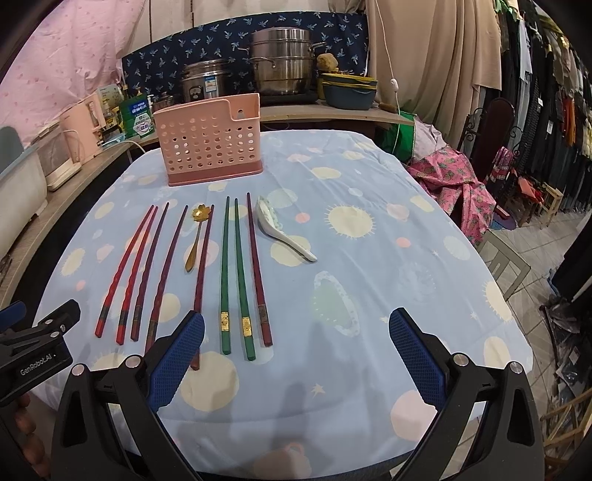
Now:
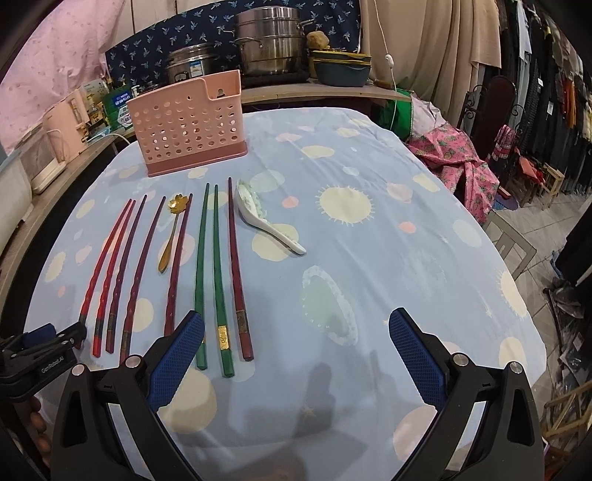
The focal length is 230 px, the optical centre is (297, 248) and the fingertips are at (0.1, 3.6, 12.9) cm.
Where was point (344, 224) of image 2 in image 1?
[349, 238]
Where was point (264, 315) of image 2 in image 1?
[281, 309]
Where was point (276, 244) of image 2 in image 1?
[291, 252]
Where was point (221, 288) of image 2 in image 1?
[243, 287]
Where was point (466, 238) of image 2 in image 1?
[456, 252]
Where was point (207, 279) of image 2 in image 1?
[231, 279]
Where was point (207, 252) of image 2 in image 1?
[230, 256]
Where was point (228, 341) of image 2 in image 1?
[251, 330]
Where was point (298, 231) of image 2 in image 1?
[310, 242]
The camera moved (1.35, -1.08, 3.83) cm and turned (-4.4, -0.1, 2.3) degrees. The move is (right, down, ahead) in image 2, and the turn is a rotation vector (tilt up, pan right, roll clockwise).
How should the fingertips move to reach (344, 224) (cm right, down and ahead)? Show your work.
In image 1: (349, 238)
Lens distortion: small
Corrected for the turn = (349, 238) rotated by (4.4, 0.1, -2.3) degrees = (349, 218)
Disparity in y = 218 − 224 = -6 px, too small to triangulate
Depth ≈ 23.4 cm
Right of the camera = (x − centre x) × depth ÷ focal length = (344 − 297) × 23.4 ÷ 230 = 4.8 cm
Down from the camera = (y − centre y) × depth ÷ focal length = (224 − 248) × 23.4 ÷ 230 = -2.4 cm
Offset = (right, down, depth) − fingertips = (4.8, -2.4, 23.4) − (0.1, 3.6, 12.9) = (4.7, -6.0, 10.5) cm
Between the fingers? no
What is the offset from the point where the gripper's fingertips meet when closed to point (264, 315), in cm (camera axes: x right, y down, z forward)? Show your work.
In image 1: (281, 309)
Lens distortion: small
Corrected for the turn = (281, 309) rotated by (4.4, 0.1, -2.3) degrees = (284, 291)
Disparity in y = 291 − 315 = -24 px
Pixels from centre = 291 − 248 = 43 px
Depth = (focal length × move down − pixels from centre × move ahead) ÷ disparity = (230 × (-1.08) − 43 × 3.83) ÷ (-24) = (-248.4 − 164.69) ÷ (-24) = -413.09 ÷ (-24) = 17.2 cm
Right of the camera ≈ -2.6 cm
Down from the camera ≈ 5.2 cm
Offset = (right, down, depth) − fingertips = (-2.6, 5.2, 17.2) − (0.1, 3.6, 12.9) = (-2.7, 1.6, 4.3) cm
Between the fingers? no
